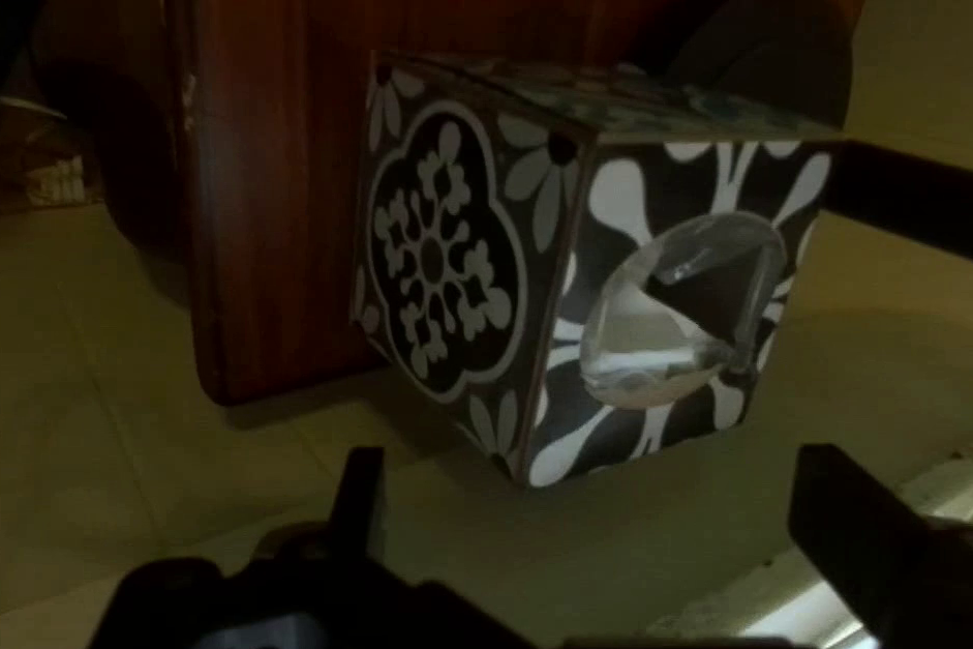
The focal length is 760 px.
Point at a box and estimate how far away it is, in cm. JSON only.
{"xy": [587, 208], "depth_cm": 20.0}
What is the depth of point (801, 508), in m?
0.157
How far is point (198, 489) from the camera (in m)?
0.375
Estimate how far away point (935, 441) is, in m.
0.378
